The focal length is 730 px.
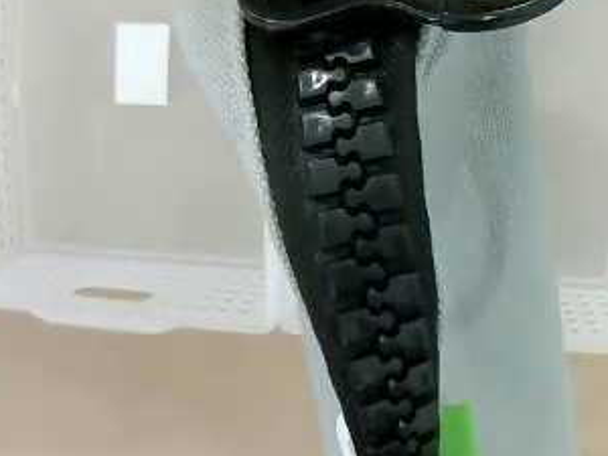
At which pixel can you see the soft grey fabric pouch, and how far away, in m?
(505, 278), 0.172 m

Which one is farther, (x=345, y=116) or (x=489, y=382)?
(x=489, y=382)

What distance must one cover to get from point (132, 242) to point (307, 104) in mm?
379

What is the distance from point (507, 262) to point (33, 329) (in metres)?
0.41

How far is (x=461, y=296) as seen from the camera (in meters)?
0.17

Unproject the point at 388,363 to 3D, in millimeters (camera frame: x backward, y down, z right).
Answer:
(-116, 22, 13)

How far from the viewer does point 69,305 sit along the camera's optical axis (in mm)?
411

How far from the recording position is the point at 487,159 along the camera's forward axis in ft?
0.54

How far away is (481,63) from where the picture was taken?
159mm

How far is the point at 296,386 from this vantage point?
18.90 inches

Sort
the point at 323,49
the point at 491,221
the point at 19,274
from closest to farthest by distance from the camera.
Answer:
the point at 323,49 < the point at 491,221 < the point at 19,274

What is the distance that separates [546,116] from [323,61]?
34.8cm

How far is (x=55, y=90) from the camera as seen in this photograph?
1.489 feet

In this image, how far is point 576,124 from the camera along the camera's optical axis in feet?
1.38

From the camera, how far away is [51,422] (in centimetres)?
51.2

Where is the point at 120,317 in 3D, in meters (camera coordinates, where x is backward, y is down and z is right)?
(-0.405, 0.049, -0.104)

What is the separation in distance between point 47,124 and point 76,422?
0.21m

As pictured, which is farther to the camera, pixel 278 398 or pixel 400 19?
pixel 278 398
